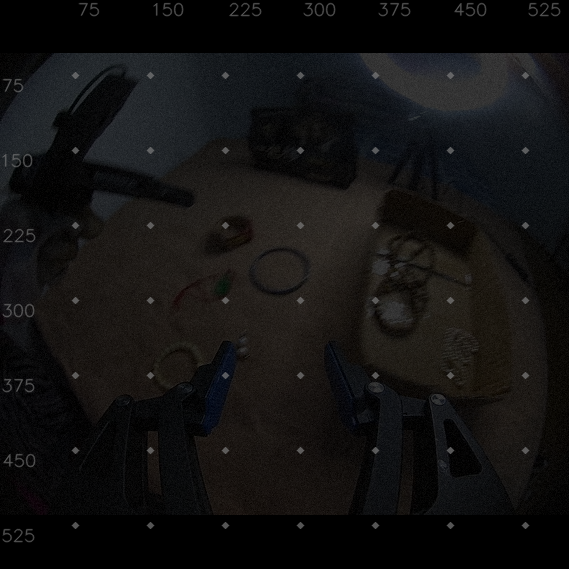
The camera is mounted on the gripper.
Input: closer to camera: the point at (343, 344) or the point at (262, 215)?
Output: The point at (343, 344)
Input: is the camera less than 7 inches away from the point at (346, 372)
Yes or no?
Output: Yes
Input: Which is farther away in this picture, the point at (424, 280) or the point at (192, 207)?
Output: The point at (192, 207)
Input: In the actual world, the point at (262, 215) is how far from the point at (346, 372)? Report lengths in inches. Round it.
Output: 12 inches
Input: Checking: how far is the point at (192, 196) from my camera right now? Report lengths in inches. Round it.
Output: 8 inches
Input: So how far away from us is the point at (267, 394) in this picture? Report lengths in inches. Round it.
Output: 7 inches
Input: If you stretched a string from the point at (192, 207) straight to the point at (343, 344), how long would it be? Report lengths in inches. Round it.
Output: 14 inches
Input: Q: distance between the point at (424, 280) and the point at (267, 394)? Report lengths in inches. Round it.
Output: 9 inches
